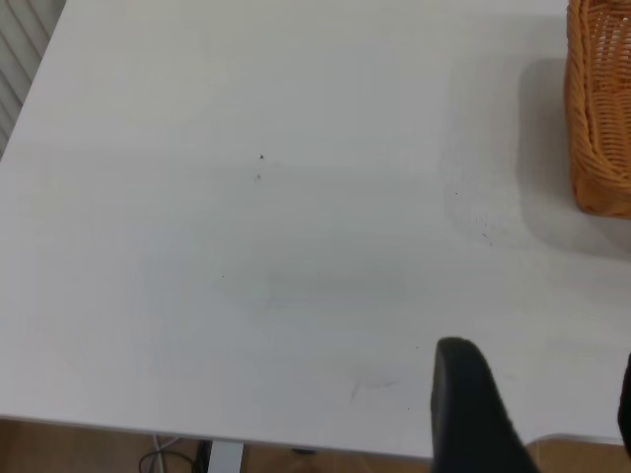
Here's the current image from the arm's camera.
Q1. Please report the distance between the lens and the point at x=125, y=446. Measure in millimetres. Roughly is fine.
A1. 1107 millimetres

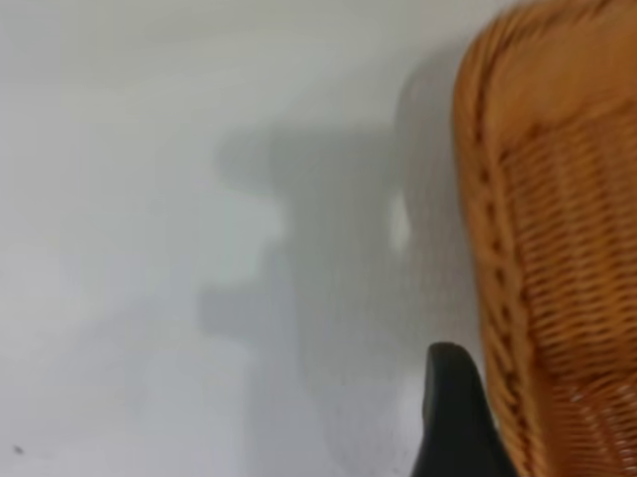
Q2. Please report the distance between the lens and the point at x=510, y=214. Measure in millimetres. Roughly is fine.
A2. 305 millimetres

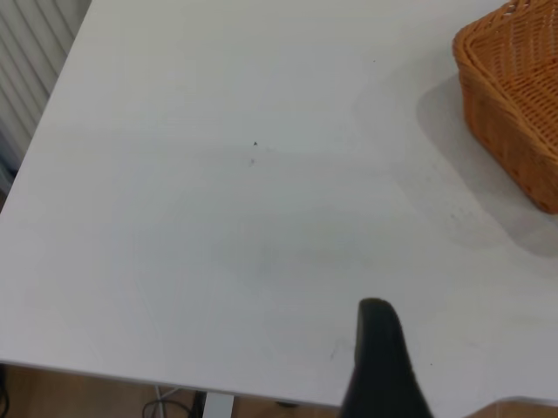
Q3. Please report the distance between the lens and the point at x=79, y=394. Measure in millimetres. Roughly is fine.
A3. 1121 millimetres

